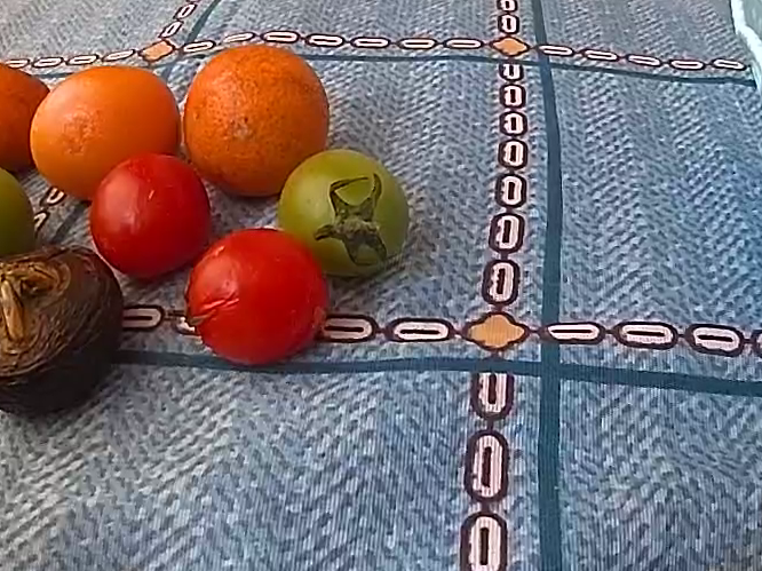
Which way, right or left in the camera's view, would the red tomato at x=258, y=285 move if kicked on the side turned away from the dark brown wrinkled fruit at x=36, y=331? left
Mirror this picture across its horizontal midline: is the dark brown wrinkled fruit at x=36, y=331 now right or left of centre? left
